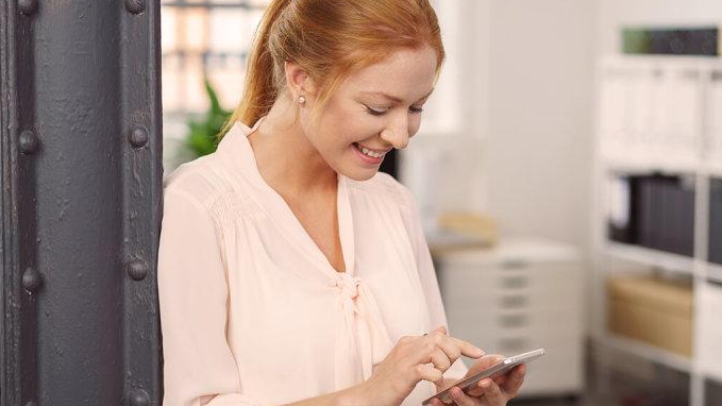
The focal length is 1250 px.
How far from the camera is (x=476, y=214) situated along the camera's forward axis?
18.6 ft

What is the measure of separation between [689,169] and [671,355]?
2.37ft

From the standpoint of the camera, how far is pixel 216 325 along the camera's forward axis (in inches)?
48.8

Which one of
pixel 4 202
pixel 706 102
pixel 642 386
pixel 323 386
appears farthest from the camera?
pixel 642 386

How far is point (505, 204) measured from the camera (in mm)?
5804

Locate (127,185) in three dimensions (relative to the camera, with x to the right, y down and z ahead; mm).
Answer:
(-205, -15, 1101)

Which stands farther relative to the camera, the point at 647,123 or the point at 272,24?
the point at 647,123

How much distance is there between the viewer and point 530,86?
5.80 m

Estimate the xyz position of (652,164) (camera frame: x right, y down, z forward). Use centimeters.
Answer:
(113, -15, 485)

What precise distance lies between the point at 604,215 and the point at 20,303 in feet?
14.3

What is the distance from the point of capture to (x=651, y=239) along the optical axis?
4.95 meters

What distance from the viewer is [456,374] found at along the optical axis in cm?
154

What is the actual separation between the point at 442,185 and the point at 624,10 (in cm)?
114

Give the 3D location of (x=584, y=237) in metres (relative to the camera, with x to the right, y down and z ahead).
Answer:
(1.07, 0.17, 5.97)

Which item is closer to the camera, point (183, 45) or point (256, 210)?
point (256, 210)

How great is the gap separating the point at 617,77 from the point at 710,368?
1290 mm

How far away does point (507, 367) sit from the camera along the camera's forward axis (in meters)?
1.33

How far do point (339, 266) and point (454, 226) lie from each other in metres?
3.97

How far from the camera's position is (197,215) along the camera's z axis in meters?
1.24

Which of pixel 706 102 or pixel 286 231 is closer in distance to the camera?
pixel 286 231

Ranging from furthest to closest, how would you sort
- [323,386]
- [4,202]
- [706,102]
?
[706,102] → [323,386] → [4,202]

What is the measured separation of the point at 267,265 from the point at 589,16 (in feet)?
15.6

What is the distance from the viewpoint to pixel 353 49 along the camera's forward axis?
4.34 feet
